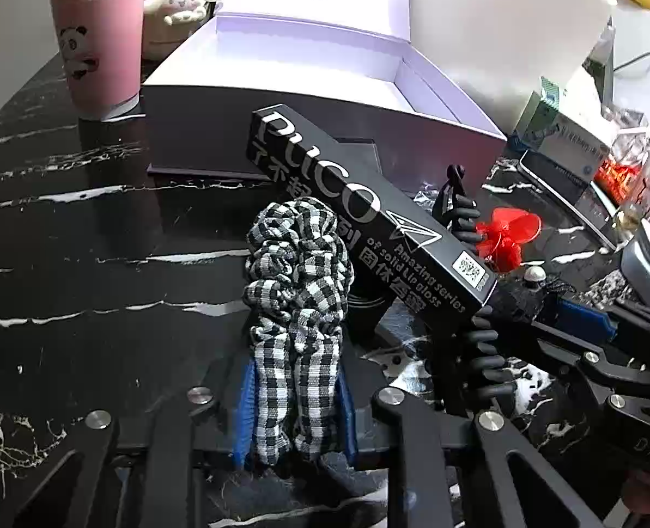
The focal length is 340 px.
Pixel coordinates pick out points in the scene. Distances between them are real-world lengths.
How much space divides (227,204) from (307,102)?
0.070m

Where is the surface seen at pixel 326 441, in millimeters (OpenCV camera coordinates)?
(1, 52, 89)

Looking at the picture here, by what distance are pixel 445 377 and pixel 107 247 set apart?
0.169m

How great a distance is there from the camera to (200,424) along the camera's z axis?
70 millimetres

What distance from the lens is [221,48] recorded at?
0.300 m

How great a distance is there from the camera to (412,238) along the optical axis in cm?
11.0

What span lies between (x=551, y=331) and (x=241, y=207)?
16.8cm

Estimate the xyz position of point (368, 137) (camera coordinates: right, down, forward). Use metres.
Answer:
(0.025, -0.071, 0.178)

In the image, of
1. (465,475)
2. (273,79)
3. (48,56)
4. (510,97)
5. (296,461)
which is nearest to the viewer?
(465,475)

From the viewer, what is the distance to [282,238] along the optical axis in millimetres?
109

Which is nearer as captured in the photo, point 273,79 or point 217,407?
point 217,407

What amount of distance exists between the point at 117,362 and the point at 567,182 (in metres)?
0.432

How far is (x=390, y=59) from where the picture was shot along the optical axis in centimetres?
33.1

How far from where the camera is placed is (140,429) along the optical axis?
64 millimetres

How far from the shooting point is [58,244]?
0.435ft

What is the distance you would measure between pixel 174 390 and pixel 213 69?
12.24 inches

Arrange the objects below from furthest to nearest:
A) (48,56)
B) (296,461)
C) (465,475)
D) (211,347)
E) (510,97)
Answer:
(48,56)
(510,97)
(211,347)
(296,461)
(465,475)

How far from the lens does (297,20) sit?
28.9cm

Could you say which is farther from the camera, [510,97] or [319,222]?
[510,97]

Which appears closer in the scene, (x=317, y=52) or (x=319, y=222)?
(x=319, y=222)

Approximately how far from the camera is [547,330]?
123 mm

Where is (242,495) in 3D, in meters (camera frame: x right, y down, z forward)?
(-0.026, 0.080, 0.092)

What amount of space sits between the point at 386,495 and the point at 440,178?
18.2 cm
